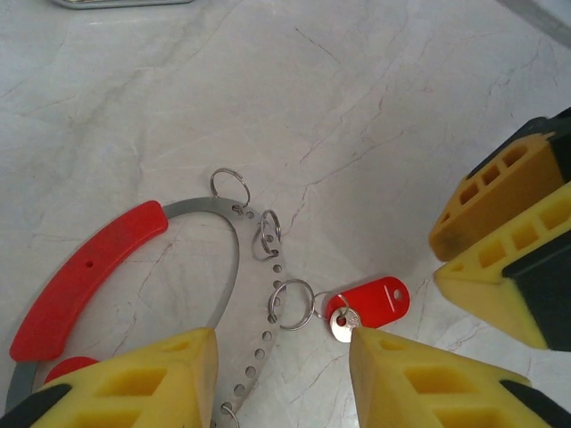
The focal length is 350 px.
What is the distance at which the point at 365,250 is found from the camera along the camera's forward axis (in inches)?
7.62

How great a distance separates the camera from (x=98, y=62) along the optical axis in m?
0.202

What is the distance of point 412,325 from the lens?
18.1 centimetres

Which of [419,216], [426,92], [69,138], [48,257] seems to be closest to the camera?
[48,257]

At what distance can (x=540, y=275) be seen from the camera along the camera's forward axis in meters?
0.103

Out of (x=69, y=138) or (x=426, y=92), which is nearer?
(x=69, y=138)

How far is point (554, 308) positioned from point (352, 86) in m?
0.190

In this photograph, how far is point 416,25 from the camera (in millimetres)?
305

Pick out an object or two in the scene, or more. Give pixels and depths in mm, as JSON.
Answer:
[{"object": "small metal key", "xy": [341, 323], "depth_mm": 170}]

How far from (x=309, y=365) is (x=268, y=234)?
0.216 ft

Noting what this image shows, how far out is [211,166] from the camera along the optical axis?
0.630 ft

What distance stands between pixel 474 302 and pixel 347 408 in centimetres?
7.4

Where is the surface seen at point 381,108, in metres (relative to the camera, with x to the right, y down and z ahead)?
(0.071, -0.076, 0.247)

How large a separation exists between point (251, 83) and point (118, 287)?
14.8 centimetres

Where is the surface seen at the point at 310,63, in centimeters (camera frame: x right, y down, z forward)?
(2.2, -10.8, 24.9)

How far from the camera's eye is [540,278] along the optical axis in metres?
0.104

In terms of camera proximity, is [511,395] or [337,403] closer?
[511,395]

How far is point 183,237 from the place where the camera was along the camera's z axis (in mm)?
171
